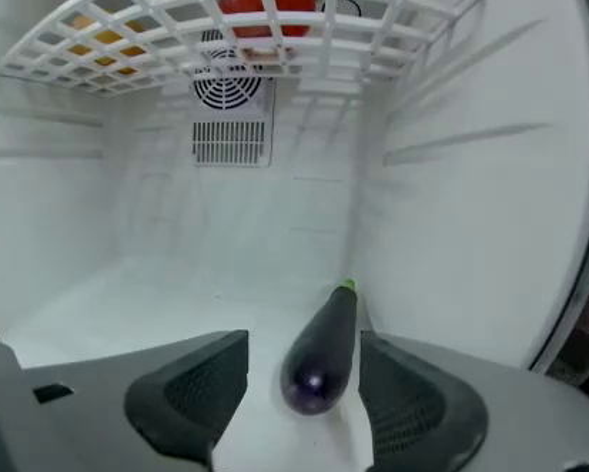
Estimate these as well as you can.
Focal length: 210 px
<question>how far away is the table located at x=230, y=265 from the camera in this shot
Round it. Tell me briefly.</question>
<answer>I don't see any table in this image.</answer>
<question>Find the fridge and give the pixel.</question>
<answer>x=474, y=187</answer>
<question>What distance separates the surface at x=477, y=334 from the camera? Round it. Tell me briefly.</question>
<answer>Roughly 0.07 metres.</answer>
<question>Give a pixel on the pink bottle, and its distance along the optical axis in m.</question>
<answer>I don't see a pink bottle.</answer>
